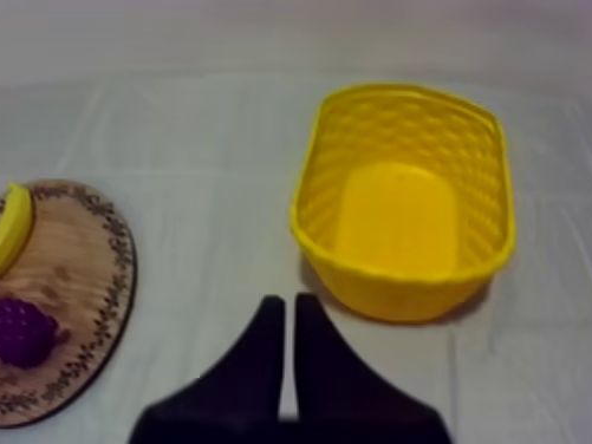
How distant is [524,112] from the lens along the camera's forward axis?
0.563 m

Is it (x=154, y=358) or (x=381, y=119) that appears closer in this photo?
(x=154, y=358)

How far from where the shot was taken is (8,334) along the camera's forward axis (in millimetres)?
362

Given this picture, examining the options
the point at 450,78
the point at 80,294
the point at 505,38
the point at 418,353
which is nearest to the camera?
the point at 418,353

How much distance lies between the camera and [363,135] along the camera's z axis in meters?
0.481

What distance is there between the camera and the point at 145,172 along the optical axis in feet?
1.729

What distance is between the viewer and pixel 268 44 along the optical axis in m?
0.607

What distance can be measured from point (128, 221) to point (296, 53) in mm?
324

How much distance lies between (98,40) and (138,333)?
1.522 feet

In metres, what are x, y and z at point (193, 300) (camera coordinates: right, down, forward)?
(-0.098, 0.075, 0.427)

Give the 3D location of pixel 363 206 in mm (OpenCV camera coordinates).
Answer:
(71, -17, 479)

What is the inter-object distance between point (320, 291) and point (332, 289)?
0.113ft

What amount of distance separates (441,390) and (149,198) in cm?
36.5

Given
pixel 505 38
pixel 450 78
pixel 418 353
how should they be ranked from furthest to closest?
1. pixel 450 78
2. pixel 505 38
3. pixel 418 353

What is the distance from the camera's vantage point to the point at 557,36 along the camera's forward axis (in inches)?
20.96

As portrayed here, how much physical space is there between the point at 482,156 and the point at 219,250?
0.282 m

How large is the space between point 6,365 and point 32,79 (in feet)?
1.652

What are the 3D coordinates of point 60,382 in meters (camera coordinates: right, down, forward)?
(-0.222, 0.150, 0.373)

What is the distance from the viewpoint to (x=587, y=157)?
20.09 inches

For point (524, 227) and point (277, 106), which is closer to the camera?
point (524, 227)

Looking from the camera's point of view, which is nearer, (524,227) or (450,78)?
(524,227)

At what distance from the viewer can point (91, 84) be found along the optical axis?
25.52 inches

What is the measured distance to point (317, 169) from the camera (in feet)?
1.375
